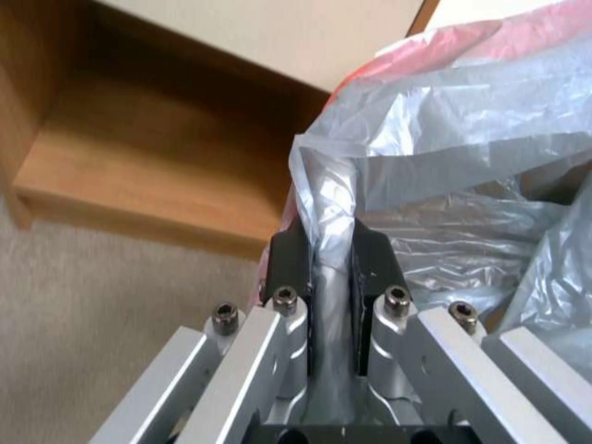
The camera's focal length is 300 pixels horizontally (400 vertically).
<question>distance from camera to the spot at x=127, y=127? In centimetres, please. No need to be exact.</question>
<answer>About 45 cm</answer>
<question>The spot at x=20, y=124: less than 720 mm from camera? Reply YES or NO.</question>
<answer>YES</answer>
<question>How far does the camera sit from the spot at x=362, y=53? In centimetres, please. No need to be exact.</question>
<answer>About 28 cm</answer>
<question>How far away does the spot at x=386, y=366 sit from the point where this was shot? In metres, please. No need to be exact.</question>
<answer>About 0.09 m</answer>
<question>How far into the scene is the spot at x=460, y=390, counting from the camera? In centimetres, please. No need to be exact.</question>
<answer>About 7 cm</answer>
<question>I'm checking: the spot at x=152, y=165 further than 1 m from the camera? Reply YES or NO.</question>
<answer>NO</answer>
